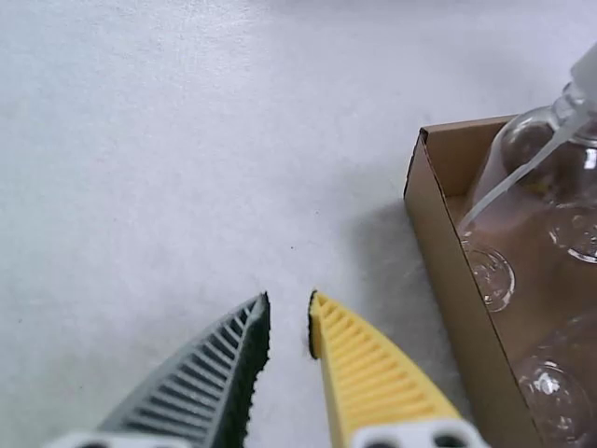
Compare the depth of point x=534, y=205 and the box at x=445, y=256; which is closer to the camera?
That would be point x=534, y=205.
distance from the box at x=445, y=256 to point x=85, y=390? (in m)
approx 0.163 m
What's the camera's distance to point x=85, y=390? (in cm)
I'd say 18.0 cm.
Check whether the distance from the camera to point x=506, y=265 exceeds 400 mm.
No.
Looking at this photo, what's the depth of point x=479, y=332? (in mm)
Maybe 155 mm.
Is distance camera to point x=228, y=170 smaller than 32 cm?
Yes.
